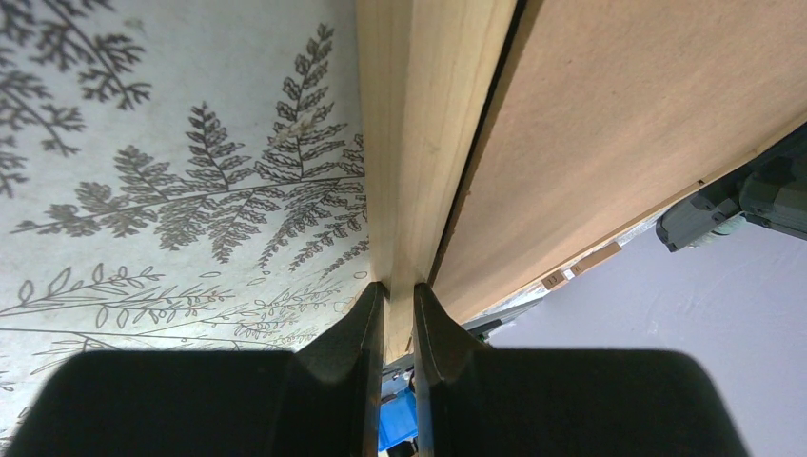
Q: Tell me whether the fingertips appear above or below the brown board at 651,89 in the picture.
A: below
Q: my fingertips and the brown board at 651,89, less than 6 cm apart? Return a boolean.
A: false
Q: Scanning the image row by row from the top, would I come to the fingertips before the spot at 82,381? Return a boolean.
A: true
